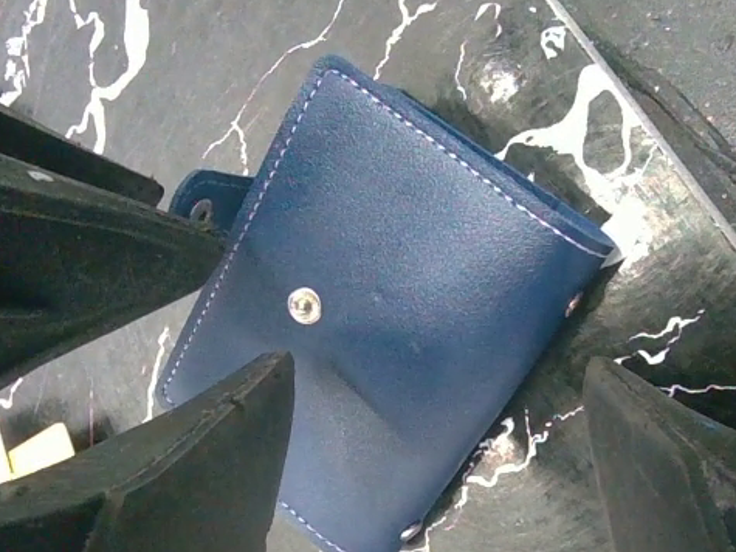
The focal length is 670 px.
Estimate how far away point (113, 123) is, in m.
0.23
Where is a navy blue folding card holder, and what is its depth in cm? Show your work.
Location: (406, 270)
Edges: (181, 189), (498, 415)
Apparent span = √((498 − 181)² + (415 − 189)²) = 389 px
Real span ≈ 9.0 cm
Distance = focal length × real span / apparent span = 670 × 9.0 / 389 = 15.5 cm
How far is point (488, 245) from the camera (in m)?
0.14
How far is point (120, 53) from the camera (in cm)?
22.2
